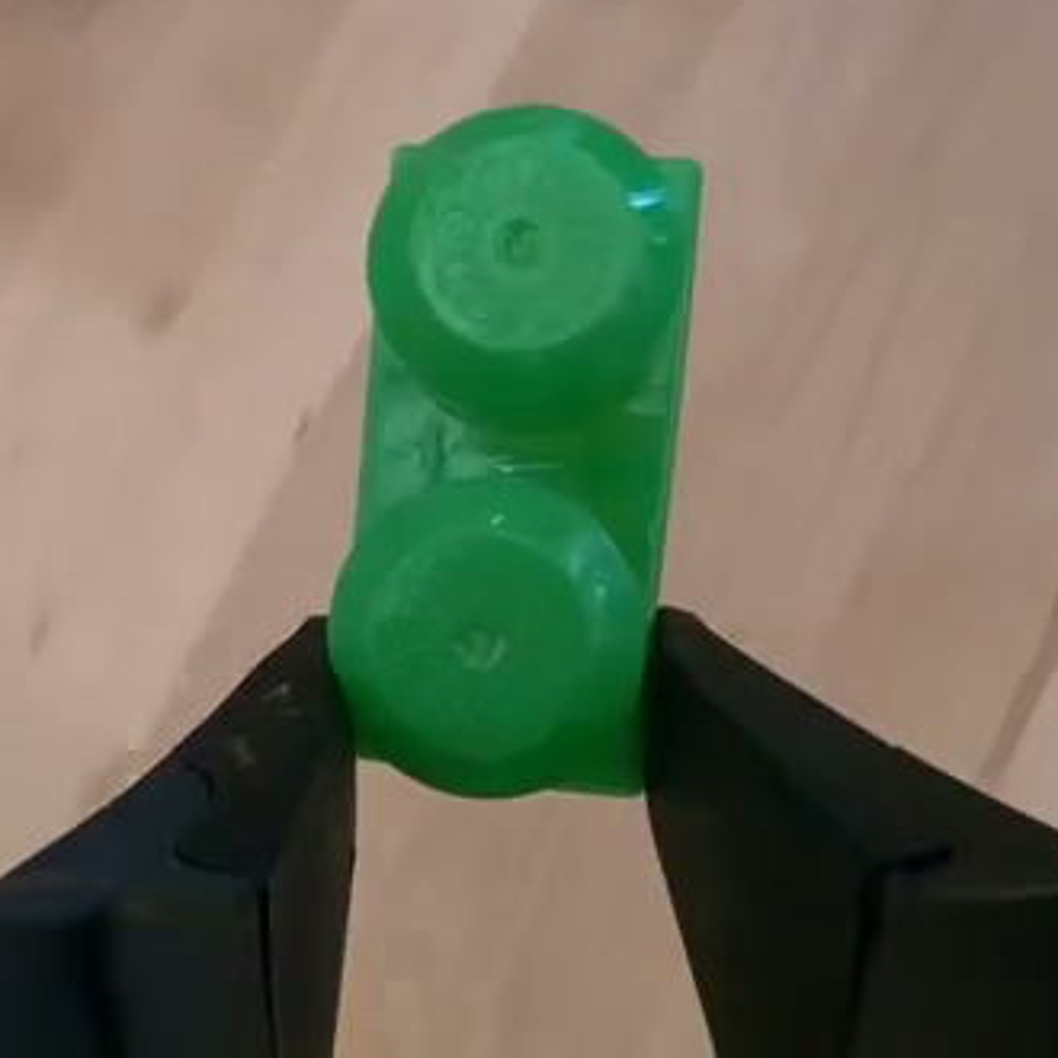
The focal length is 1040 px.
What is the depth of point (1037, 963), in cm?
4.5
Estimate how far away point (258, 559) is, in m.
0.27
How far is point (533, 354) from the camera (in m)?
0.09
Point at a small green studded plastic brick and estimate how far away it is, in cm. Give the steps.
Pixel: (530, 229)
Edge pixels: (476, 792), (547, 106)
Size in pixels = sqrt((547 - 476)**2 + (792 - 106)**2) = 690 px
Physical size ~ 6.1 cm
Distance = focal length * physical size / size in pixels = 1040 * 6.1 / 690 = 9.2 cm
